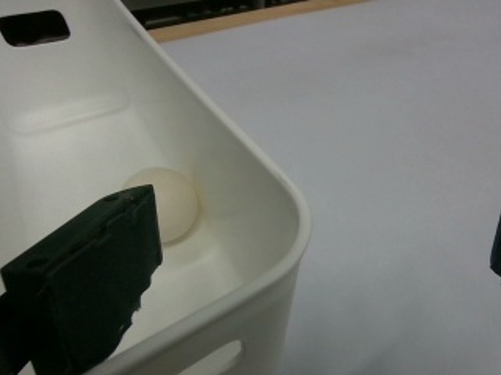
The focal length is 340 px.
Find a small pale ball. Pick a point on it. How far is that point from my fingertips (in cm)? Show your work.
Where the fingertips would meet: pixel (323, 210), depth ~ 11.4 cm
Small pale ball: pixel (168, 202), depth ~ 18.0 cm
Ahead = object depth - fingertip depth = 18.0 - 11.4 = 6.6 cm
Right of the fingertips ~ -7.6 cm
Down from the fingertips ~ 0.0 cm
Straight-line distance = sqrt(ahead**2 + right**2 + down**2) = sqrt(6.6**2 + (-7.6)**2 + 0.0**2) = 10.1 cm
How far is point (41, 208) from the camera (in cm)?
20.4
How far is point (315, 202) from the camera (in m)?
0.219
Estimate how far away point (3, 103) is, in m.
0.246
